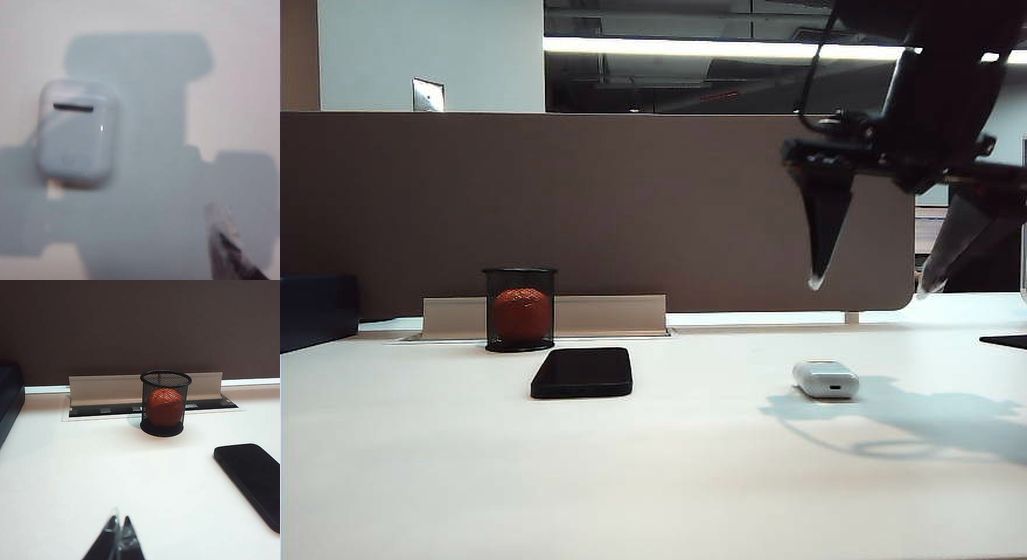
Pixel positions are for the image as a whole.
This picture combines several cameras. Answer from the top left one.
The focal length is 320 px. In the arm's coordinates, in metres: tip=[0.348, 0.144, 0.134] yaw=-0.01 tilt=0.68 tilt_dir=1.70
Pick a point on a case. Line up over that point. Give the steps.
Case: pixel (76, 132)
Going straight down, the gripper lands at: (117, 192)
Error right in the picture: about -0.020 m
Error up in the picture: about 0.035 m
Picture right, in the arm's axes = (cos(yaw), sin(yaw)) = (cos(-0.01), sin(-0.01)) = (1.000, -0.010)
Picture up, in the arm's axes = (-sin(yaw), cos(yaw)) = (0.010, 1.000)
Move = error right * picture right + error up * picture up = -0.020 * (1.000, -0.010) + 0.035 * (0.010, 1.000) = (-0.020, 0.035) m
New position = tip + move = (0.348, 0.144) + (-0.020, 0.035) = (0.328, 0.179) m
Distance to move = sqrt((-0.020)^2 + 0.035^2) = 0.040 m
Lined up already (within 0.02 m)? 0.040 >= 0.02, so no
